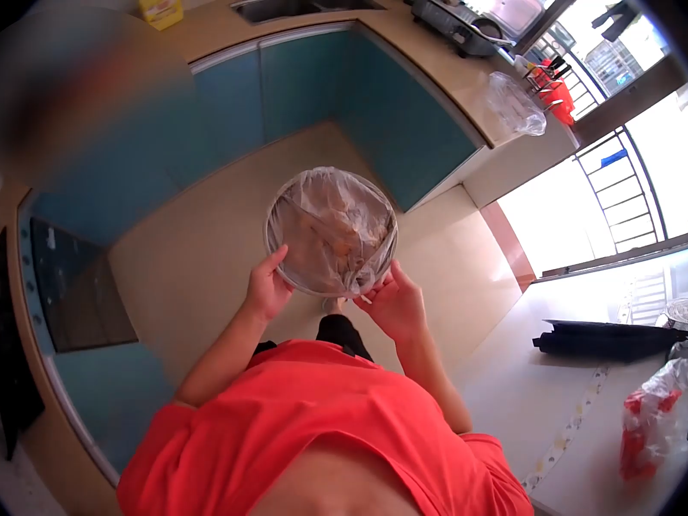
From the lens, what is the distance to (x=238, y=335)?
356 millimetres

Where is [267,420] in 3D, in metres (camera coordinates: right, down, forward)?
(-0.063, 0.137, 0.185)

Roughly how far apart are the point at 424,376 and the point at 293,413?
0.756 ft

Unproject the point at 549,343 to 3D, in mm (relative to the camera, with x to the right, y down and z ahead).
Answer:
(913, 353, 850)

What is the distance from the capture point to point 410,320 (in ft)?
1.240

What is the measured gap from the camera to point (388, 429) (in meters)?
0.192

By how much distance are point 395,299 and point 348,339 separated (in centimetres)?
45.2

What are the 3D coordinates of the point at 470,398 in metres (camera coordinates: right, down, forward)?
(0.583, 0.621, 0.969)

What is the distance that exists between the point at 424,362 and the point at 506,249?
405.9cm

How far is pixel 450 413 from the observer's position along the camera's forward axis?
1.083 ft

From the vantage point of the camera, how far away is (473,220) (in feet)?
5.319

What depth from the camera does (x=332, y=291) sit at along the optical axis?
37.6 cm

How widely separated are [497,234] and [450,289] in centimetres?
225.8

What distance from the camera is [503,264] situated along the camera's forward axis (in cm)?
150.1

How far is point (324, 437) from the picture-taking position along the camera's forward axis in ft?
0.532

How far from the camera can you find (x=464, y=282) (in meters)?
1.630

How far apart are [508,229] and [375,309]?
11.385ft
